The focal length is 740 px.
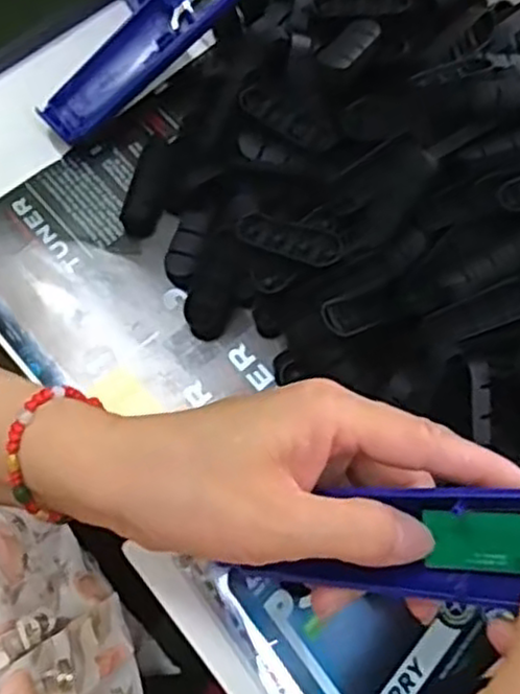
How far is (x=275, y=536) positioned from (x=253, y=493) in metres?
0.015

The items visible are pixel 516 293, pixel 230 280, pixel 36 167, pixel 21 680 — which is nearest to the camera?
pixel 21 680

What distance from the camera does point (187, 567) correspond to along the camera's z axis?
322 mm

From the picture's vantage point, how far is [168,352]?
14.01 inches

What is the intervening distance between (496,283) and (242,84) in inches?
5.87

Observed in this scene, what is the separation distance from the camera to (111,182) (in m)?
0.384

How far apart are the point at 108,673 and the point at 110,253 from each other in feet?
0.623

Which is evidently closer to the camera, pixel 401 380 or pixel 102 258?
pixel 401 380

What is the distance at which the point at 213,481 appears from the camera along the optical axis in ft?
0.786

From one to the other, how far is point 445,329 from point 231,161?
0.125 m

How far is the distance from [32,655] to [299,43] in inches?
11.31

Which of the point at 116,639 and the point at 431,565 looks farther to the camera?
the point at 116,639

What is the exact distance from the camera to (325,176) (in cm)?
33.8

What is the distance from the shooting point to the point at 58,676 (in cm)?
26.1

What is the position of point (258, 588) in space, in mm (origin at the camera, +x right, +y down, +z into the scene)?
(0, 103, 321)

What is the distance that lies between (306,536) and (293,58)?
233 mm

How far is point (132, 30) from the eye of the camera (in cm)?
38.5

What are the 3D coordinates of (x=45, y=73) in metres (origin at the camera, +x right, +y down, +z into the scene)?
(-0.119, -0.152, 0.411)

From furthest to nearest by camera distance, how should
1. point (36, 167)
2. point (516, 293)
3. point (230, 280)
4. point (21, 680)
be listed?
point (36, 167) > point (230, 280) > point (516, 293) > point (21, 680)

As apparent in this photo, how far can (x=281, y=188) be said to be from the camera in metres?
0.341

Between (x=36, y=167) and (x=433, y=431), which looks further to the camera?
(x=36, y=167)

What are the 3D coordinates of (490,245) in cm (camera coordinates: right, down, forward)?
(9.7, -4.3, 31.1)

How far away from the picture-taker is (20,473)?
27.2 centimetres
